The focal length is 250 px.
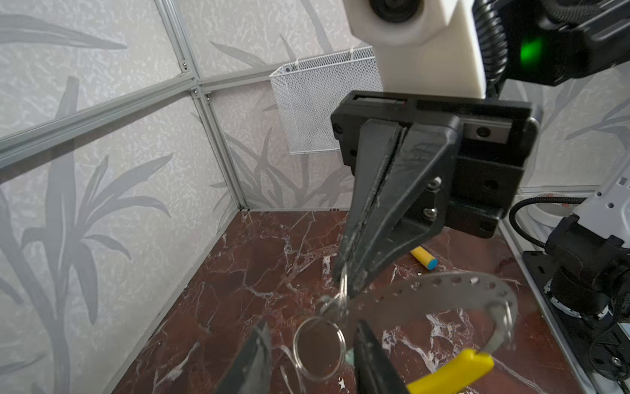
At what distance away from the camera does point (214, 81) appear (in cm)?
65.7

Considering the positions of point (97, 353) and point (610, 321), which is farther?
point (97, 353)

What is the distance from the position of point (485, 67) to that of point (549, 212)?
0.620 metres

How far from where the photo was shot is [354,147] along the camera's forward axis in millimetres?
163

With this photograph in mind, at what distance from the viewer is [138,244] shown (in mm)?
543

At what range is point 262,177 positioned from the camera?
2.703ft

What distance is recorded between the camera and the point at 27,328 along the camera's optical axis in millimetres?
375

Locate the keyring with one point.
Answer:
(440,289)

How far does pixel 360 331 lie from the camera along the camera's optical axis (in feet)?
0.282

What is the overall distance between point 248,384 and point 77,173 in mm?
552

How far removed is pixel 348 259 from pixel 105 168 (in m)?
0.565

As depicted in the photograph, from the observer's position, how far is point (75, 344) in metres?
0.431

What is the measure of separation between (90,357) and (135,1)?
67.0 centimetres

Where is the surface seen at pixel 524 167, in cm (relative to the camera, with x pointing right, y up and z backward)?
(9.5, 1.3, -11.5)

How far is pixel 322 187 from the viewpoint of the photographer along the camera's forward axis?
801 millimetres

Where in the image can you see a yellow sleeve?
(452,375)

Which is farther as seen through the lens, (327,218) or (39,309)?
(327,218)

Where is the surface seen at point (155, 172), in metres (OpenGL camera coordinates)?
(-0.375, 0.054, -0.586)

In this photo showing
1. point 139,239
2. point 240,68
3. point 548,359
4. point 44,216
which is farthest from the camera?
point 240,68

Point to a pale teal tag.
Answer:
(349,355)
